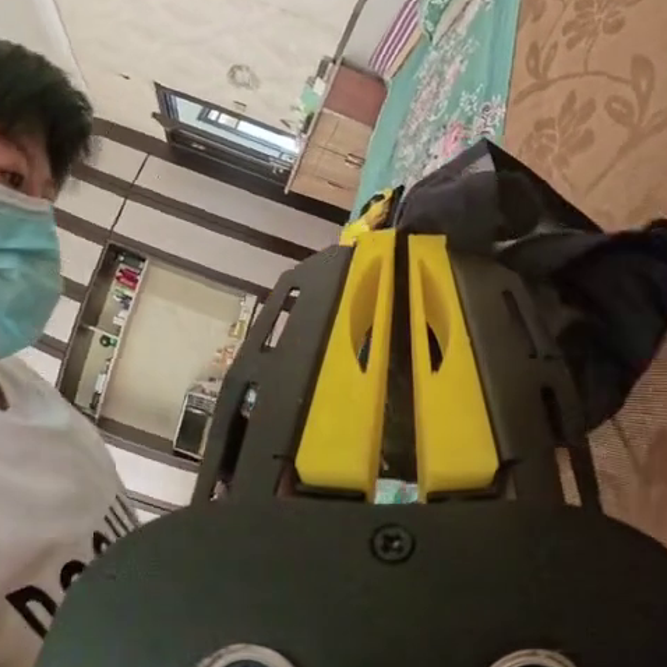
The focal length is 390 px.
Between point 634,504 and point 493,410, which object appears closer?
point 493,410

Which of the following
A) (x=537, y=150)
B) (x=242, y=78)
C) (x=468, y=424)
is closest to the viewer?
(x=468, y=424)

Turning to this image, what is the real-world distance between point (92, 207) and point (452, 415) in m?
4.021

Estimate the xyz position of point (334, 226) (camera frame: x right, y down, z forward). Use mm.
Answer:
(-6, -1013, 3673)

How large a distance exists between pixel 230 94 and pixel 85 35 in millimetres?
1251

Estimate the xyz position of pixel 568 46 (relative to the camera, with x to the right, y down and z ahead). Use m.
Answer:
(0.358, -0.425, 0.417)

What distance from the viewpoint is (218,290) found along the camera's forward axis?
3.675 meters

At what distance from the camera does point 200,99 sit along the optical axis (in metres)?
2.517

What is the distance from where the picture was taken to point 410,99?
1.254 meters

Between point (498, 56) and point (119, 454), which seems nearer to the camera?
point (498, 56)

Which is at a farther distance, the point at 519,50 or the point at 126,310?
the point at 126,310

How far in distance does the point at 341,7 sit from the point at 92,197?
9.551 ft

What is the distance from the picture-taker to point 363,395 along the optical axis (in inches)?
2.98

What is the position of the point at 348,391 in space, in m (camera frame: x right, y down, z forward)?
(0.003, 0.011, 0.077)

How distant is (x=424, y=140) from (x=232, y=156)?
2800 mm

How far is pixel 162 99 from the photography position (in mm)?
2644

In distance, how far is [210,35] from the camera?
182.1 cm

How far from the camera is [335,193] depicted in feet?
8.346

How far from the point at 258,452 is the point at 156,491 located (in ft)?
12.389

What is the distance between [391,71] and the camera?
1.666 metres

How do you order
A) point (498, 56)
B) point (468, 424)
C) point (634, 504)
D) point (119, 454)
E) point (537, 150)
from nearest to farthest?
point (468, 424) → point (634, 504) → point (537, 150) → point (498, 56) → point (119, 454)

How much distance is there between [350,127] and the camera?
1.818 meters

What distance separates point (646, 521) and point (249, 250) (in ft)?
11.632
